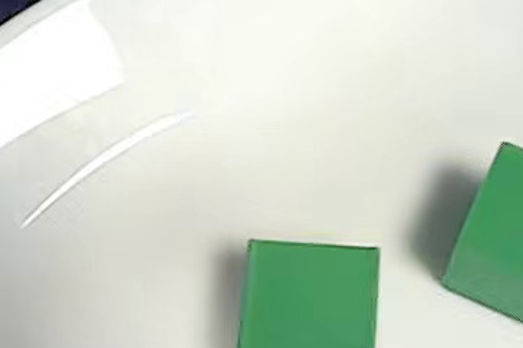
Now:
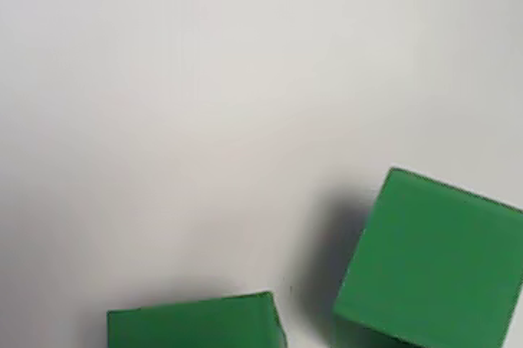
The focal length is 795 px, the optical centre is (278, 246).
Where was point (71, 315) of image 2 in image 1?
[220, 244]
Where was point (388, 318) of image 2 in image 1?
[498, 253]
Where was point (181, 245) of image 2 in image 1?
[318, 194]
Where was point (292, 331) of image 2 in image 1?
[406, 269]
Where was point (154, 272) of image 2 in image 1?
[295, 214]
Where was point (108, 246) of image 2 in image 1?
[255, 191]
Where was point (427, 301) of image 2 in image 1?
out of view
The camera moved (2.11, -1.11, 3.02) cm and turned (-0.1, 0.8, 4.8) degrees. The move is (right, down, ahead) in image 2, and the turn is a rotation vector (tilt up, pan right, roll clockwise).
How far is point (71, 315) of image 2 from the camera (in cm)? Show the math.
Match in image 1: (220, 244)
Lens distortion: too large to triangulate
Estimated depth: about 12.9 cm
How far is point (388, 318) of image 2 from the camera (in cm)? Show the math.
Match in image 1: (498, 253)
Lens distortion: too large to triangulate
Estimated depth: about 9.9 cm
